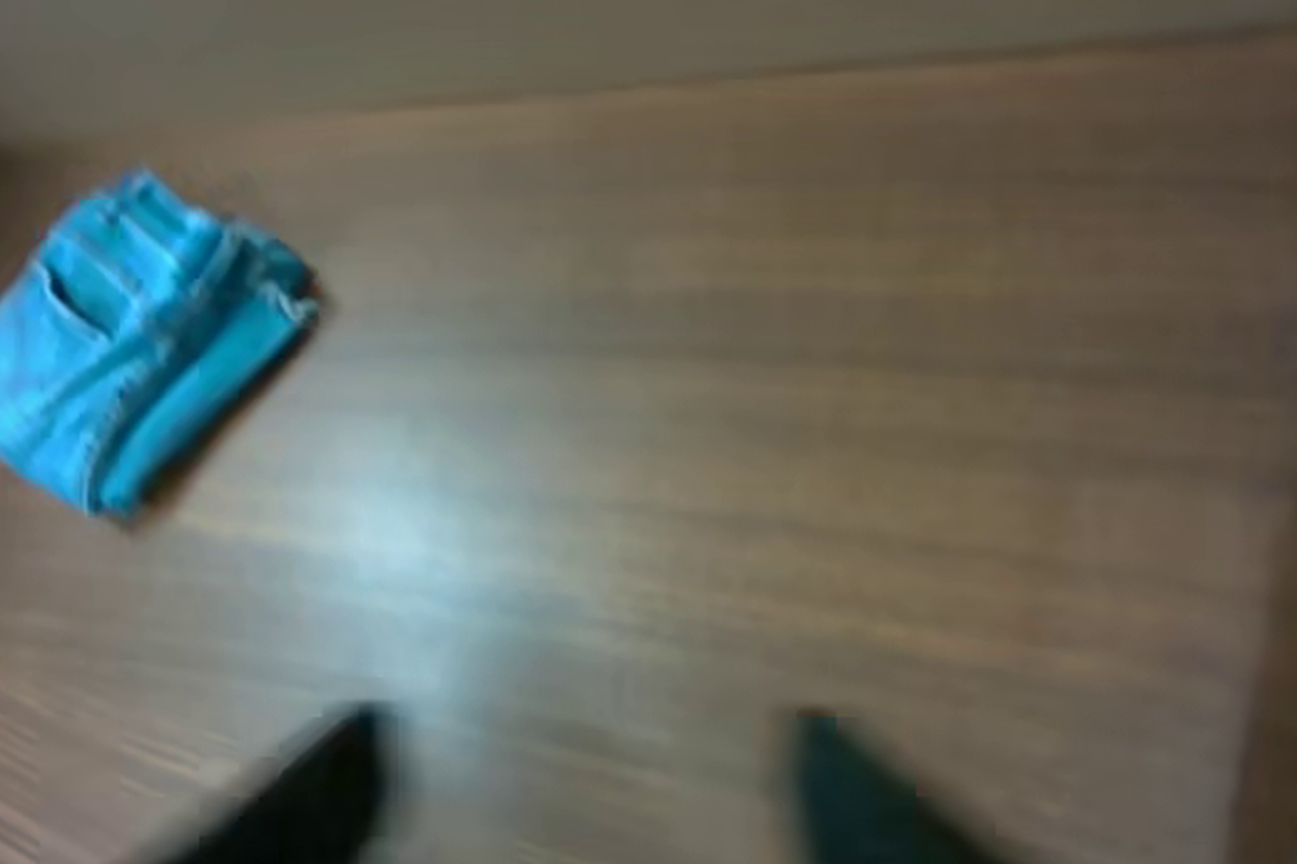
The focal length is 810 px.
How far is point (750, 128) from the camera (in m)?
0.550
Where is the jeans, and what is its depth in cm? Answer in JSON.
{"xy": [115, 337], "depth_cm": 55.9}
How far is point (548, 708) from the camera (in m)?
0.433
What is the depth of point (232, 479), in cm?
56.7
